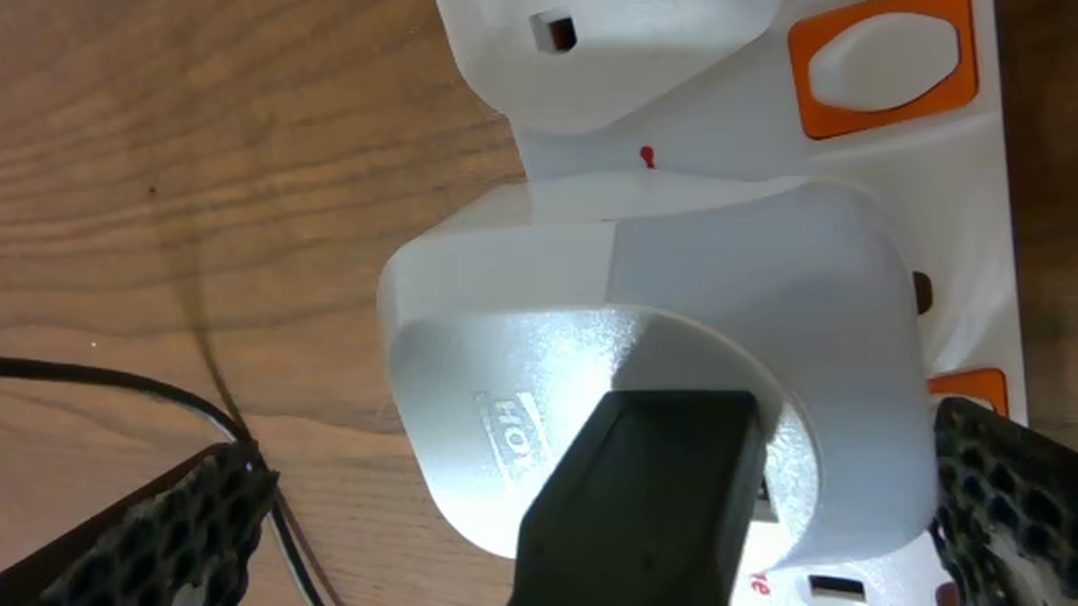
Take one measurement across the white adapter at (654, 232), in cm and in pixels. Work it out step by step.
True size ~ 7.6 cm
Endpoints: (429, 232), (1008, 232)
Size in pixels = 1008 - 429 = 579 px
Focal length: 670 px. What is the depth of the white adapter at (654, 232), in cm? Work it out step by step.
Distance = focal length * true size / size in pixels = 670 * 7.6 / 579 = 8.8 cm
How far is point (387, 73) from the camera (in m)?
0.14
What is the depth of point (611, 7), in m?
0.09
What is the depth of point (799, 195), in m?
0.07
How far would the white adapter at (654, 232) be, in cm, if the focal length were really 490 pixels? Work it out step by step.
Distance = focal length * true size / size in pixels = 490 * 7.6 / 579 = 6.4 cm
